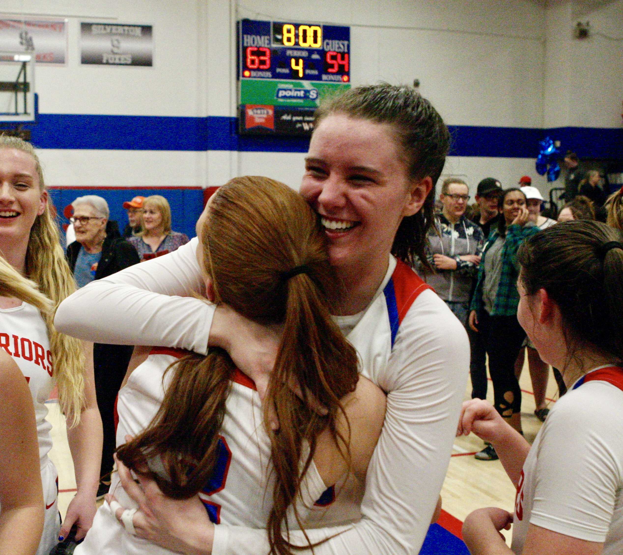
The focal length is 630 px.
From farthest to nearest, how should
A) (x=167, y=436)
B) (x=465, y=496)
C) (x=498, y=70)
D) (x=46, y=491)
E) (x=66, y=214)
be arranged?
(x=498, y=70), (x=66, y=214), (x=465, y=496), (x=46, y=491), (x=167, y=436)

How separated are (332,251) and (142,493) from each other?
1.78 feet

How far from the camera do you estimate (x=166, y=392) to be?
1012 millimetres

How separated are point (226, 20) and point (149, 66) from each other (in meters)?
1.36

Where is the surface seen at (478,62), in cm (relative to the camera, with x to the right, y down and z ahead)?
(286, -367, 1080)

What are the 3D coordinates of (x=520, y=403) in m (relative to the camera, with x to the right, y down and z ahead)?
(1.33, 0.80, 4.03)

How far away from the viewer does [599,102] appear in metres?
10.8

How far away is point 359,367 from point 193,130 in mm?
9243

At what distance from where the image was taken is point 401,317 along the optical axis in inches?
45.6

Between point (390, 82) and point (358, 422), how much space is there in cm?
934

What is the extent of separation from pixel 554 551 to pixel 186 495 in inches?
24.8

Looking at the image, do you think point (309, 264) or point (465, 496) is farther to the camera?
point (465, 496)

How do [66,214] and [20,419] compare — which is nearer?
[20,419]

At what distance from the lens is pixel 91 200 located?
4660 mm

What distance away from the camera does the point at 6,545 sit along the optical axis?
1053 mm

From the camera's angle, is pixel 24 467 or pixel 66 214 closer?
pixel 24 467

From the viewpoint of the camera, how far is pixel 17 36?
9047mm

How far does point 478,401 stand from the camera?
1.40 metres

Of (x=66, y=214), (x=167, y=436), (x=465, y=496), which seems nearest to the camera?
(x=167, y=436)

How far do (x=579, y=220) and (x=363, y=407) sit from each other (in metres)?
0.67

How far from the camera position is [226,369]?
3.43 ft

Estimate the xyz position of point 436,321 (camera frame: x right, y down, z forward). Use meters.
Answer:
(0.22, 0.08, 1.10)

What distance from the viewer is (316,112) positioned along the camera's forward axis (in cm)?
139
